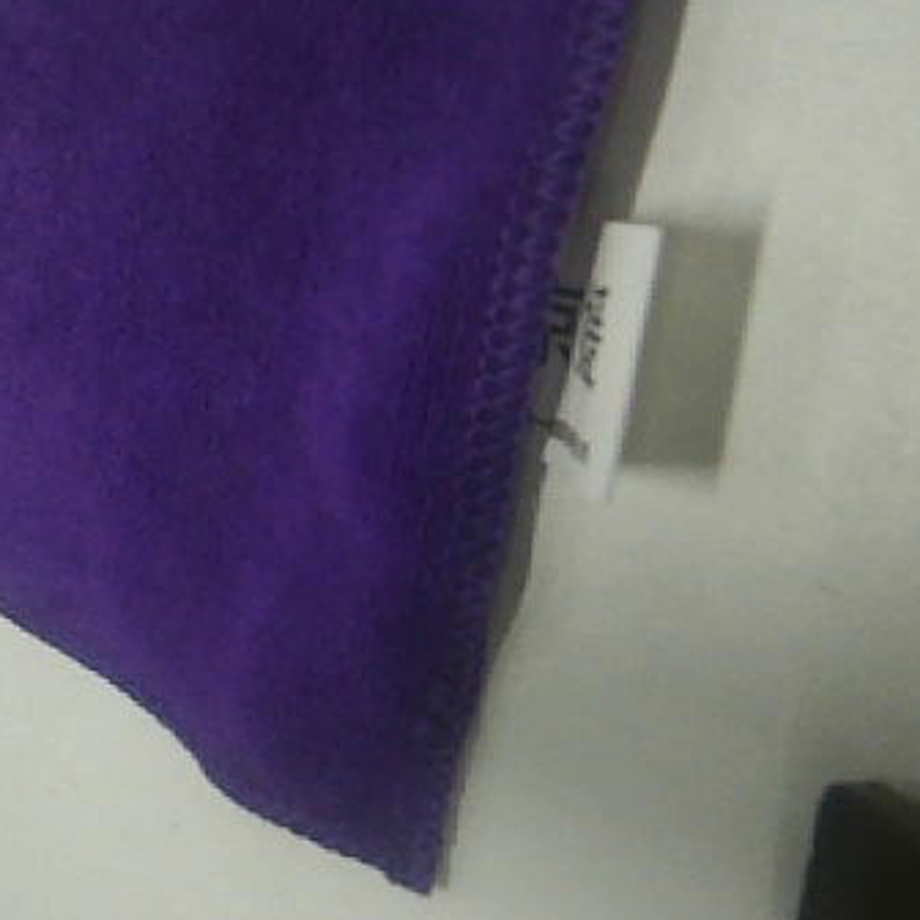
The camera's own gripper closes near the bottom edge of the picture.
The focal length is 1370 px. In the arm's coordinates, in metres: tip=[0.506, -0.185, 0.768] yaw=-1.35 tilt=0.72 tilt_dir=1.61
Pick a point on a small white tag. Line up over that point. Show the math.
Small white tag: pixel (606, 351)
Going straight down, the gripper lands at: (517, 766)
Offset right in the picture ≈ 0.008 m
Offset up in the picture ≈ 0.046 m
Picture right, in the arm's axes = (cos(yaw), sin(yaw)) = (cos(-1.35), sin(-1.35)) = (0.219, -0.976)
Picture up, in the arm's axes = (-sin(yaw), cos(yaw)) = (0.976, 0.219)
Move = offset right * picture right + offset up * picture up = 0.008 * (0.219, -0.976) + 0.046 * (0.976, 0.219) = (0.047, 0.002) m
New position = tip + move = (0.506, -0.185) + (0.047, 0.002) = (0.553, -0.183) m
Length of the move = sqrt(0.047^2 + 0.002^2) = 0.047 m
Lined up to begin with (within 0.02 m)? 0.047 >= 0.02, so no
